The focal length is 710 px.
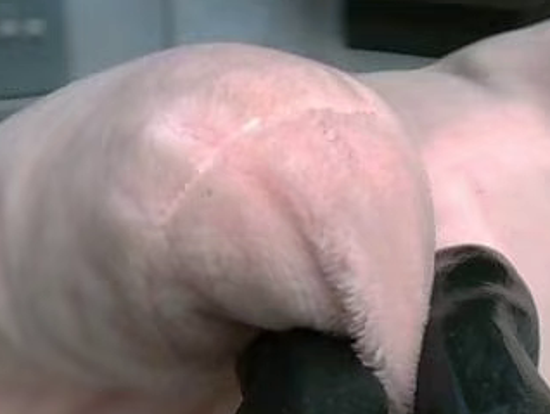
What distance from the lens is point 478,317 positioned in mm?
67

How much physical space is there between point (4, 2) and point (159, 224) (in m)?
0.511

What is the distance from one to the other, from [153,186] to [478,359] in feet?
0.116

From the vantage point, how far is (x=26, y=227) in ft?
0.326

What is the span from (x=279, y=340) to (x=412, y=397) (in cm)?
1.4

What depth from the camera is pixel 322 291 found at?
6.5cm

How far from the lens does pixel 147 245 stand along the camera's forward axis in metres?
0.070

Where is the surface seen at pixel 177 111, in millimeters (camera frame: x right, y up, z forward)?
(-10, 10, 72)

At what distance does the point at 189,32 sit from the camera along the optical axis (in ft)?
1.934

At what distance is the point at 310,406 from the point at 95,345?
43 millimetres

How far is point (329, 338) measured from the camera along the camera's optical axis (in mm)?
65

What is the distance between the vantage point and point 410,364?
0.215ft

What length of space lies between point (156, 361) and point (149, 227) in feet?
0.072

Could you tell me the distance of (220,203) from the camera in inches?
2.63

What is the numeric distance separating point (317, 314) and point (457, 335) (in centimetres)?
1.4

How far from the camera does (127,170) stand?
0.238 ft

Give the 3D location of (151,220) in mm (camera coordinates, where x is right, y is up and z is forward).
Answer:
(-12, -1, 69)

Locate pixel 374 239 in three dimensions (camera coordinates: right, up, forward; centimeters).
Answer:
(1.0, -0.3, 6.7)
